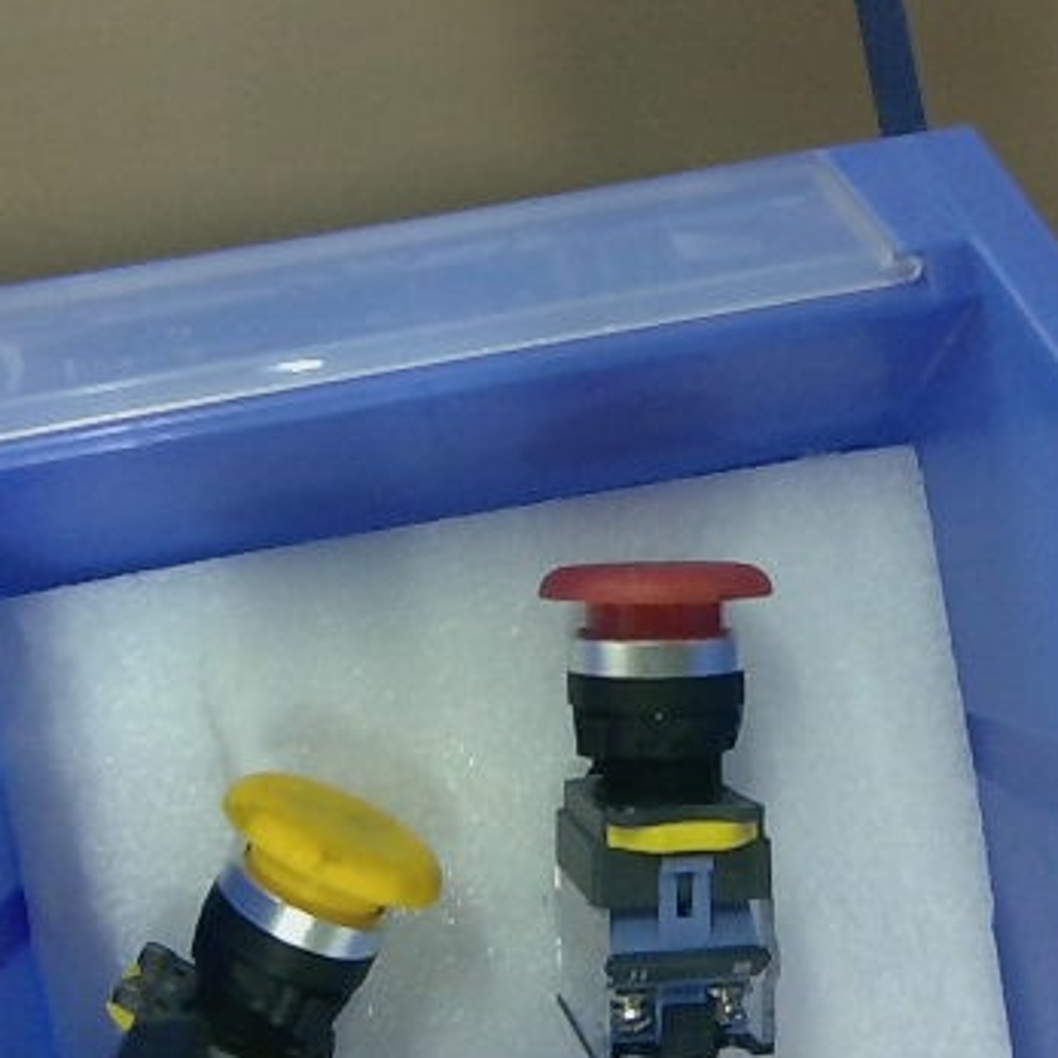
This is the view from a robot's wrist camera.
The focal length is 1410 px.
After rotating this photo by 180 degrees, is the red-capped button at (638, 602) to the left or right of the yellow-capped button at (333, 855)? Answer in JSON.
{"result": "left"}
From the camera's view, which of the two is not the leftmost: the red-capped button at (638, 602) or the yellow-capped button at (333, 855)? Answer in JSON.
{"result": "the red-capped button"}
